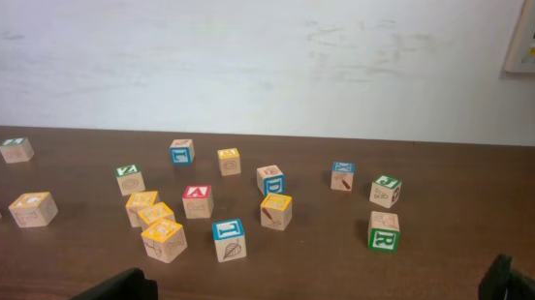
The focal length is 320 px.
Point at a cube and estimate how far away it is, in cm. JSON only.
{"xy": [34, 209], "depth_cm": 36.2}
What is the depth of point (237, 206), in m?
0.419
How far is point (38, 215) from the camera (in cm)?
36.6
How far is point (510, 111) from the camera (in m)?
0.579
